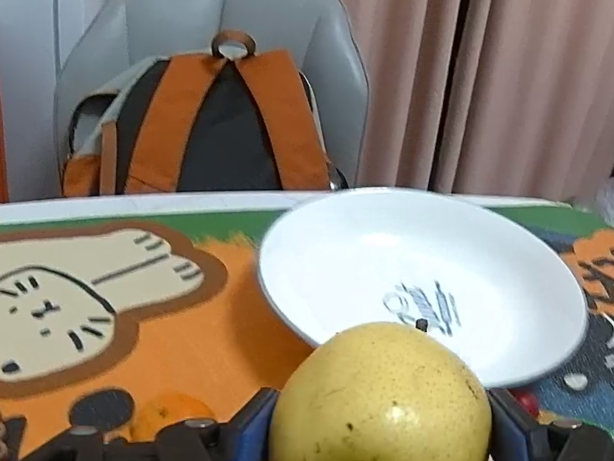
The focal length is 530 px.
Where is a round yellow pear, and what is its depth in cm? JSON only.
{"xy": [380, 436], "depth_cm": 10.8}
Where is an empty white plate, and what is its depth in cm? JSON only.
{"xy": [320, 253], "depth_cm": 35.4}
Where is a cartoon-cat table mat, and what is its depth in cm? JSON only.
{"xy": [220, 338], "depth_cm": 30.2}
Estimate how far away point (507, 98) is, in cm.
162.8
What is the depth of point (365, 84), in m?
0.72
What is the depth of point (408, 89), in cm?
151.6
